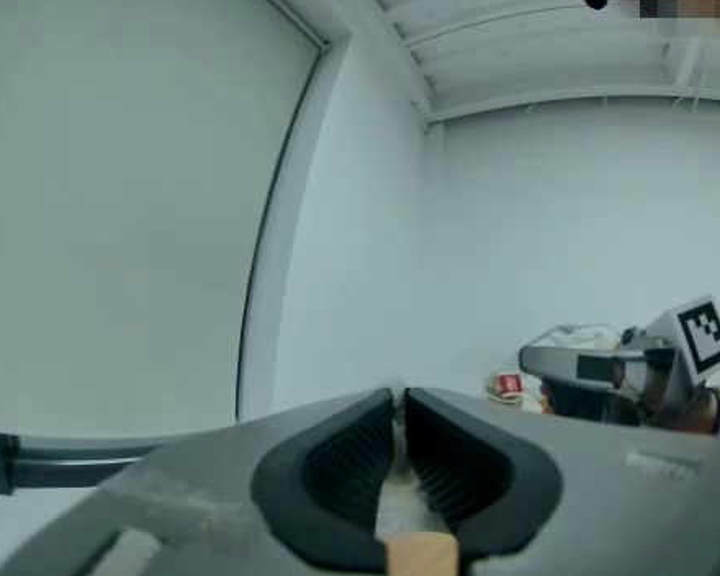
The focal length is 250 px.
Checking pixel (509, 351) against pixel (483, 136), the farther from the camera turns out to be pixel (483, 136).
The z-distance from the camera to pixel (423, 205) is 1.7 m.
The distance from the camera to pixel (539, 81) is 1.1 m.
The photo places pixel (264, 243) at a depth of 1.0 m.
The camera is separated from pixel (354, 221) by 1.1 m.
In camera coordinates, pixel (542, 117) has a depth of 1.3 m.
